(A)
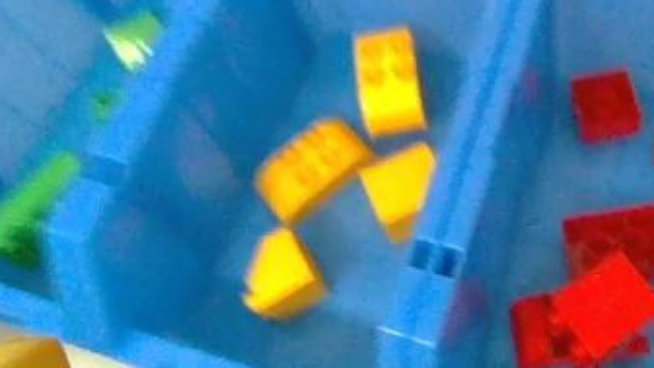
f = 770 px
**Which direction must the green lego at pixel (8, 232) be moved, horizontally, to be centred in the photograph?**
right

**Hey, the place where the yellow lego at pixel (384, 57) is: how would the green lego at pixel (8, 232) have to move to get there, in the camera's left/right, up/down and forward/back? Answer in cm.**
right 20.1 / up 9.5 / forward 1.6

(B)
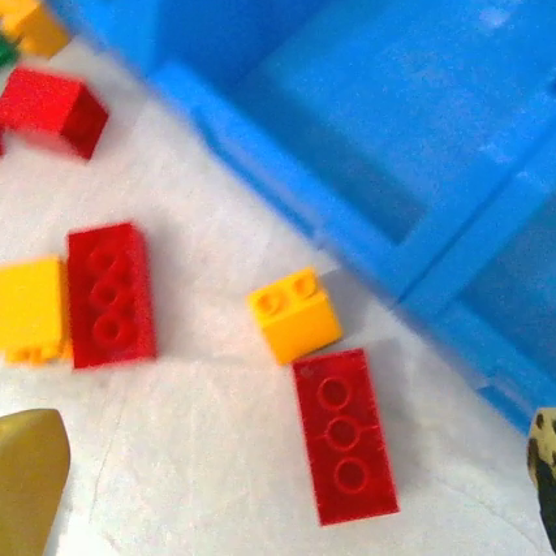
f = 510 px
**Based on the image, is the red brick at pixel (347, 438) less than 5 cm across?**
yes

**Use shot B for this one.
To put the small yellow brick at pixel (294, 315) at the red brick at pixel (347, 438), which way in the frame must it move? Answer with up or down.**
down

